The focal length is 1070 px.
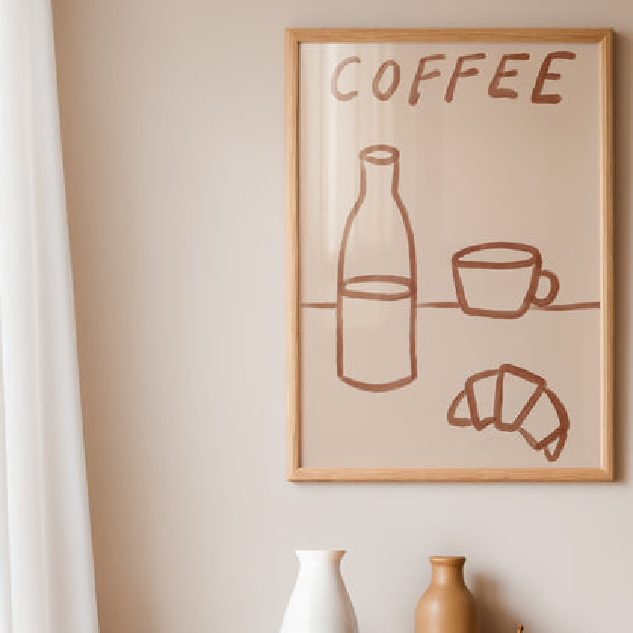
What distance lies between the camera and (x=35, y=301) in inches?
74.3

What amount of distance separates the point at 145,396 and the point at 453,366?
609 millimetres

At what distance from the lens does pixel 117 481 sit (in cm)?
211

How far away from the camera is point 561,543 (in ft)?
6.75

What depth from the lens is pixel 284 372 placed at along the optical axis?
2.11 meters

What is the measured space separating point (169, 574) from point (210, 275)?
1.95ft

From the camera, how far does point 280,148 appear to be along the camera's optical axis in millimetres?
2150

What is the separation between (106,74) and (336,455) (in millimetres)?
880

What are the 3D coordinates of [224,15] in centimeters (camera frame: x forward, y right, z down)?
(218, -18, -59)

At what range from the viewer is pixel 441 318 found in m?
2.09

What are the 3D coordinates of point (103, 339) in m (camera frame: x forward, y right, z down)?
(2.14, -0.42, 0.05)

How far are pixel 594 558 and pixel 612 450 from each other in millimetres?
214

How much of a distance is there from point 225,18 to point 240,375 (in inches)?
27.8

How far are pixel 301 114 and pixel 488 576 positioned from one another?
0.98m

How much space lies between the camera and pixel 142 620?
2.09 m

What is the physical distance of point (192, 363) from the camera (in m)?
2.12

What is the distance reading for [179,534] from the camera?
2.10 meters

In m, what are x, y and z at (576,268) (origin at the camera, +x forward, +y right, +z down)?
(2.09, 0.50, -0.09)
